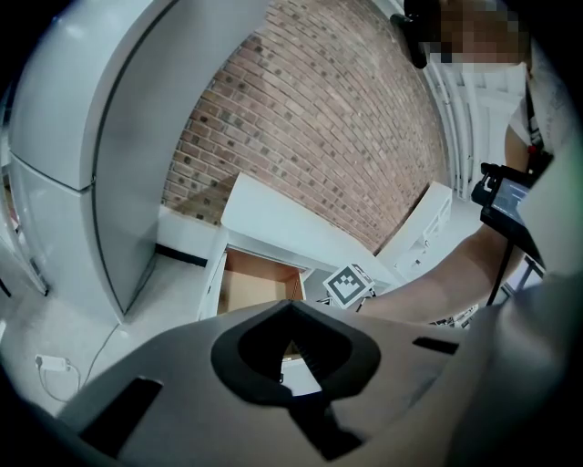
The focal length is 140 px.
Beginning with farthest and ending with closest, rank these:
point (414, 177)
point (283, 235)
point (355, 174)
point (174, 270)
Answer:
point (414, 177) → point (355, 174) → point (174, 270) → point (283, 235)

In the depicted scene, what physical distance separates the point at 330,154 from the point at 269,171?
0.42 m

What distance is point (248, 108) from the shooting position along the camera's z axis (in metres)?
0.55

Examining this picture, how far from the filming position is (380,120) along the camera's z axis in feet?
2.47

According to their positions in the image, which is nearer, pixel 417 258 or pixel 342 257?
pixel 342 257

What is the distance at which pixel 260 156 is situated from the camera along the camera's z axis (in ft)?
2.35

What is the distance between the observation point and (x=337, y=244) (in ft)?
2.22

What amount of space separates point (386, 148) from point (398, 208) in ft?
2.49

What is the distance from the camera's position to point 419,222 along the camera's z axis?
1.28 meters

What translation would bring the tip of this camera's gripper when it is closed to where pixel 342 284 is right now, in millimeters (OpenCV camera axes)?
(85, 38, 123)

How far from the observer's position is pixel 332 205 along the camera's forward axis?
3.459 feet

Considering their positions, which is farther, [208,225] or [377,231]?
[377,231]

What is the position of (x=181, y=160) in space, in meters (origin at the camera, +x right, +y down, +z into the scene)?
(-0.605, -0.408, 0.581)

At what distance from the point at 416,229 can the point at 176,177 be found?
224.5 centimetres

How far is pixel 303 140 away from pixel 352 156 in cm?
38.7

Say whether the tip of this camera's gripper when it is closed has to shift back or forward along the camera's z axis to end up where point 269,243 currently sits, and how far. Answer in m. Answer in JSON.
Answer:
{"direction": "forward", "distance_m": 0.191}

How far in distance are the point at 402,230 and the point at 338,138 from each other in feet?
4.52

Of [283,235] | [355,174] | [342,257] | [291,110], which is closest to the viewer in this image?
[283,235]

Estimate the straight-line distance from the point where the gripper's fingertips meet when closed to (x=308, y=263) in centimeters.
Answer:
34.0

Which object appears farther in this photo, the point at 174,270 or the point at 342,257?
the point at 174,270

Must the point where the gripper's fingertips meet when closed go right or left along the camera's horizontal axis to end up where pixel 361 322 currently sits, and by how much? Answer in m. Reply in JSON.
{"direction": "right", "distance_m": 0.030}

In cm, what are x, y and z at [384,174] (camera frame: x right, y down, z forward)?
(83.0, -53.3, 103.6)

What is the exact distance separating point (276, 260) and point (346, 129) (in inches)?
36.74

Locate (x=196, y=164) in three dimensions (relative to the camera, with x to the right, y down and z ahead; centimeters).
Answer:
(-53.0, -38.6, 62.4)

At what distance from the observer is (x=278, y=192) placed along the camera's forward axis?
0.84 metres

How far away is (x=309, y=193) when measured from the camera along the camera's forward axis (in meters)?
0.94

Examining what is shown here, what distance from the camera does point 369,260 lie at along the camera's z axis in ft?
2.86
